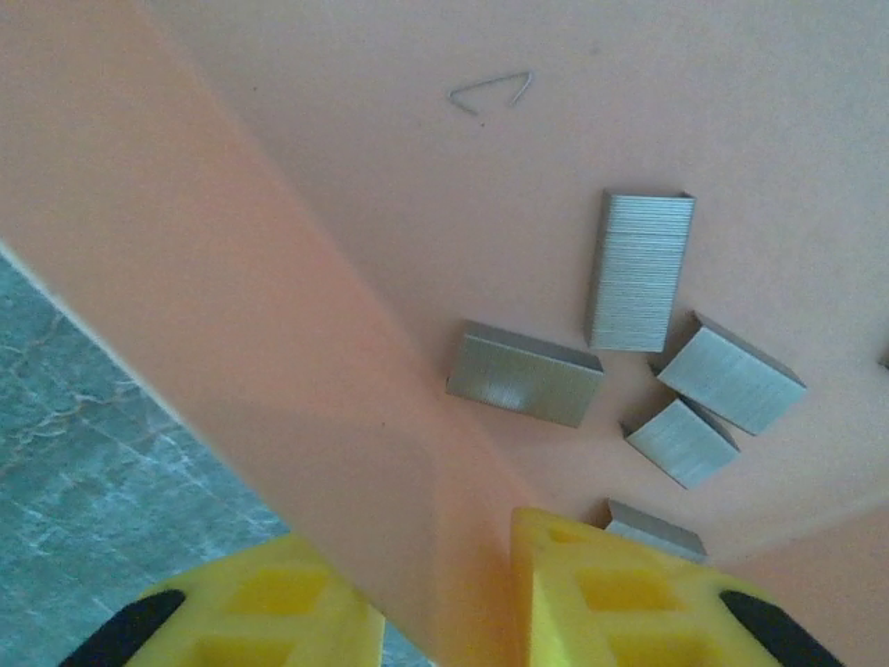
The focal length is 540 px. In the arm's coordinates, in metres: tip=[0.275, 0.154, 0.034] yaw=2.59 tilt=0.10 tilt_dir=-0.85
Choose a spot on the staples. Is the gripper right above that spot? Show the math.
Staples: pixel (639, 271)
Spot straight below the gripper: (452, 533)
Gap right in the image ≈ 0.030 m
Gap up in the image ≈ 0.042 m
Image right, in the arm's axes = (cos(yaw), sin(yaw)) = (cos(2.59), sin(2.59)) = (-0.852, 0.524)
Image up, in the arm's axes = (-sin(yaw), cos(yaw)) = (-0.524, -0.852)
Move = gap right × image right + gap up × image up = 0.030 × (-0.852, 0.524) + 0.042 × (-0.524, -0.852) = (-0.048, -0.020) m
Goal = tip + move = (0.275, 0.154) + (-0.048, -0.020) = (0.227, 0.134) m
Length of the move = √((-0.048)² + (-0.020)²) = 0.052 m
Lined up (within 0.02 m)? 0.052 ≥ 0.02, so no
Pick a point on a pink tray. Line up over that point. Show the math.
Pink tray: pixel (278, 250)
Spot straight below the gripper: (452, 533)
Gap right in the image ≈ -0.026 m
Gap up in the image ≈ 0.048 m
Image right, in the arm's axes = (cos(yaw), sin(yaw)) = (cos(2.59), sin(2.59)) = (-0.852, 0.524)
Image up, in the arm's axes = (-sin(yaw), cos(yaw)) = (-0.524, -0.852)
Move = gap right × image right + gap up × image up = -0.026 × (-0.852, 0.524) + 0.048 × (-0.524, -0.852) = (-0.003, -0.055) m
Goal = tip + move = (0.275, 0.154) + (-0.003, -0.055) = (0.272, 0.099) m
Length of the move = √((-0.003)² + (-0.055)²) = 0.055 m
Lined up before moving (within 0.02 m)? 0.055 ≥ 0.02, so no
